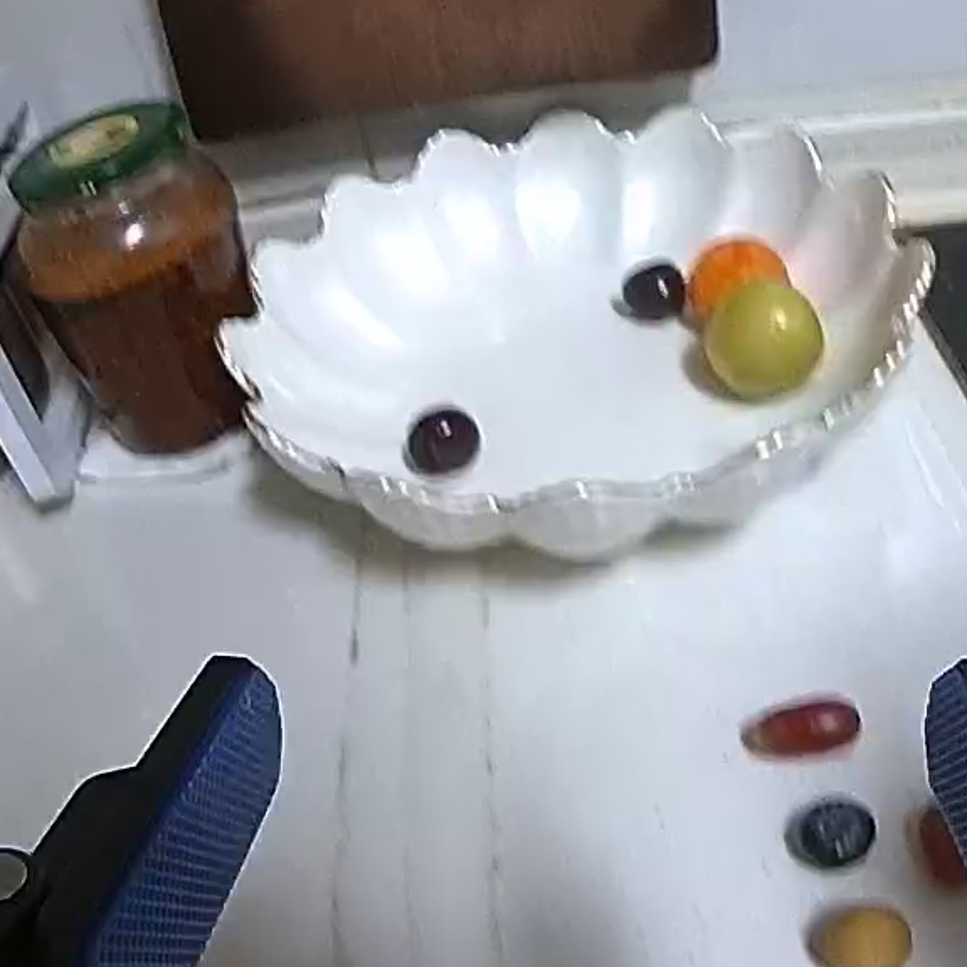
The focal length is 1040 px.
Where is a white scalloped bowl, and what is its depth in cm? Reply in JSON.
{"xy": [448, 283], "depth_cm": 49.7}
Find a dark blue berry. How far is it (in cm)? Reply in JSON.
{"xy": [829, 833], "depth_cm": 26.6}
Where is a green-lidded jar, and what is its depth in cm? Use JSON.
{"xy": [132, 266], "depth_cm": 38.5}
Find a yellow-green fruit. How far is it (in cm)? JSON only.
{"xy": [762, 342], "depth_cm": 39.7}
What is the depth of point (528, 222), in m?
0.519
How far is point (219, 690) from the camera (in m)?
0.105
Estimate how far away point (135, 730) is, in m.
0.332
